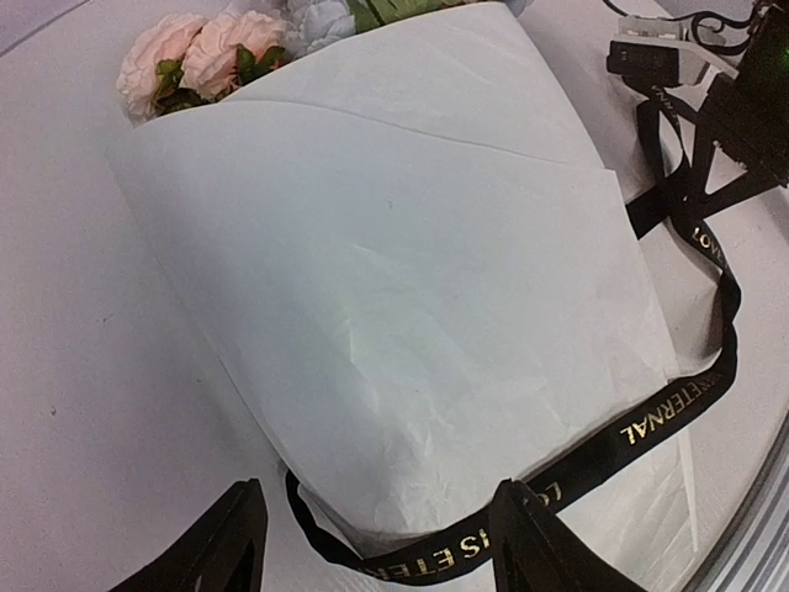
Question: For the next grasp on the ribbon at pixel x=672, y=401, shift left or shift right?
Answer: Pretty sure it's right.

Question: find the forward offset of the ribbon at pixel x=672, y=401 from the fingertips along the gripper's axis
(Unit: cm)
Answer: About 7.1 cm, forward only.

